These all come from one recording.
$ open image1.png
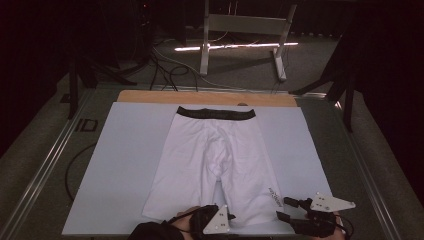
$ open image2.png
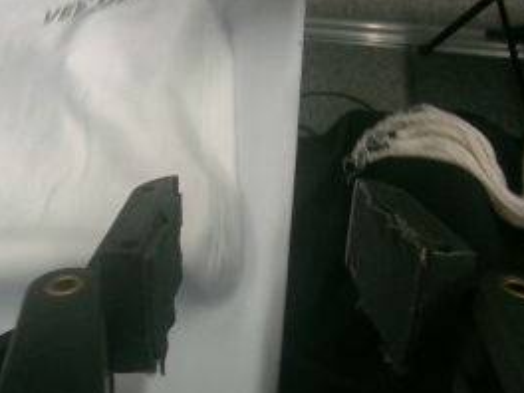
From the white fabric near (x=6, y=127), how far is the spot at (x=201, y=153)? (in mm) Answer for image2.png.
93 mm
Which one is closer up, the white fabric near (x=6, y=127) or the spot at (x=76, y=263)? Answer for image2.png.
the spot at (x=76, y=263)
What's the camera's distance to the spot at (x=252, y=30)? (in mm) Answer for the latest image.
229 mm
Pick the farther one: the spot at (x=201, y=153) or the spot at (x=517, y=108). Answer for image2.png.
the spot at (x=517, y=108)
